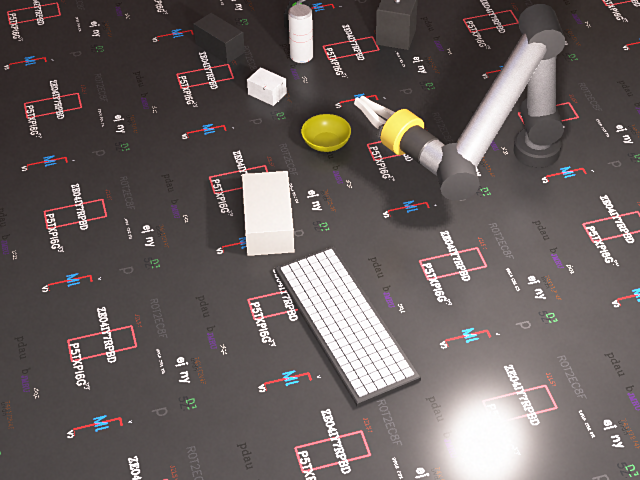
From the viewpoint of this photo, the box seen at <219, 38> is 2.8 m away.
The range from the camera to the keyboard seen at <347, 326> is 2.3 m.
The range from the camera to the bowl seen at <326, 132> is 2.7 m.
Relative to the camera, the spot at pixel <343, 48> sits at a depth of 2.9 m.
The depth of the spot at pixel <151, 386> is 2.3 m.
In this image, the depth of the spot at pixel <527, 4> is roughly 3.0 m.
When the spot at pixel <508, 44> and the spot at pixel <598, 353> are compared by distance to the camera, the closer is the spot at pixel <598, 353>.
